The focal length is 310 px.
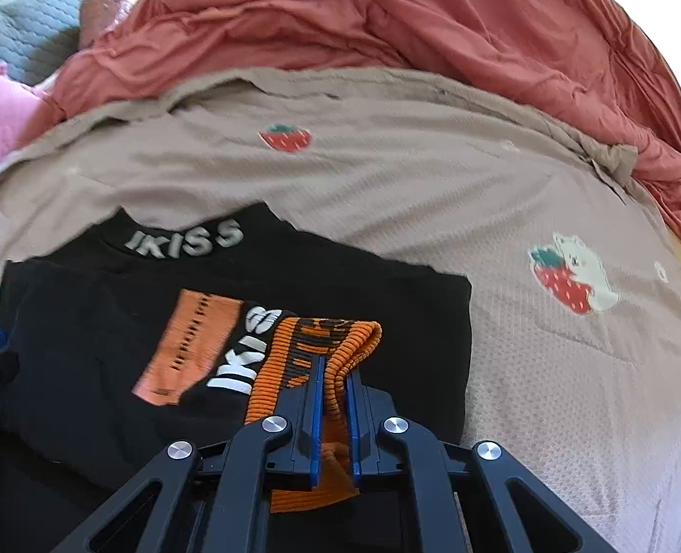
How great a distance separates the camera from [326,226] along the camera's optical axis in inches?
8.75

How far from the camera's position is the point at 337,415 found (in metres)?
0.096

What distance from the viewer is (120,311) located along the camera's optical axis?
6.29 inches

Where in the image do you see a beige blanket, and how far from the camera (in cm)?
(436, 187), 25.5 cm

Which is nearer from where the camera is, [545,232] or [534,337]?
[534,337]

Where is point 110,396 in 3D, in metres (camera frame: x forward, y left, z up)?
(0.122, 0.128, -0.065)

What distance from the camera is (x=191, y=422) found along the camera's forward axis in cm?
11.9

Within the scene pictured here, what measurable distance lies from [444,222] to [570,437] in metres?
0.186

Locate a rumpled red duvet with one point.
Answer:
(436, 23)

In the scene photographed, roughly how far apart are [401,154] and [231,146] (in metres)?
0.170

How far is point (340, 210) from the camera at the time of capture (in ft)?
0.765

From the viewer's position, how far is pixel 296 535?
9.8 centimetres

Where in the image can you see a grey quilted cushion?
(24,29)

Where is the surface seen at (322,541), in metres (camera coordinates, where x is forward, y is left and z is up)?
(0.097, 0.007, -0.118)

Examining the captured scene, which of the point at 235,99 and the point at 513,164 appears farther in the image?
the point at 235,99

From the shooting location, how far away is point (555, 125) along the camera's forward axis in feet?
1.090

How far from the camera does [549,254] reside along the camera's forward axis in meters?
0.216

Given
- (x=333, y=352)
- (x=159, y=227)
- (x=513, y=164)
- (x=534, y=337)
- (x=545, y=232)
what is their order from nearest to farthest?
(x=333, y=352)
(x=534, y=337)
(x=159, y=227)
(x=545, y=232)
(x=513, y=164)

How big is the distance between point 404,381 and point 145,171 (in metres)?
0.308

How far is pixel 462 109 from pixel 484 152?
0.087 m
